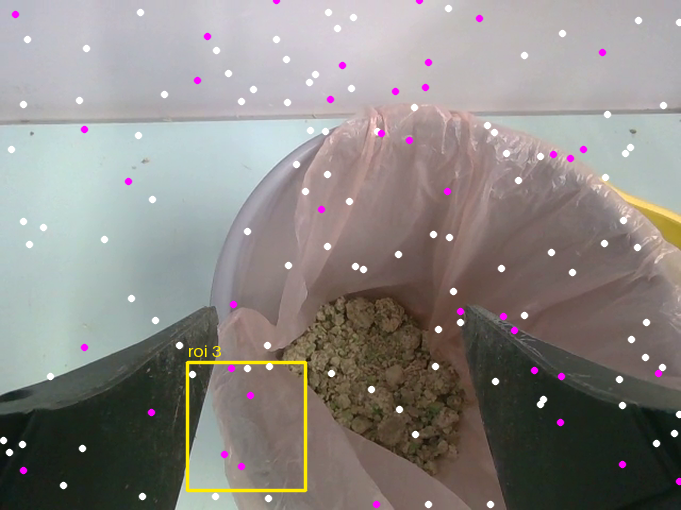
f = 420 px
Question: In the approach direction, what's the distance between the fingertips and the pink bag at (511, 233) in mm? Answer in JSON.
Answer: {"answer_mm": 88}

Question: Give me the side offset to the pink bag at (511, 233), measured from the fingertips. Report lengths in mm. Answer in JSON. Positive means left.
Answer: {"left_mm": -103}

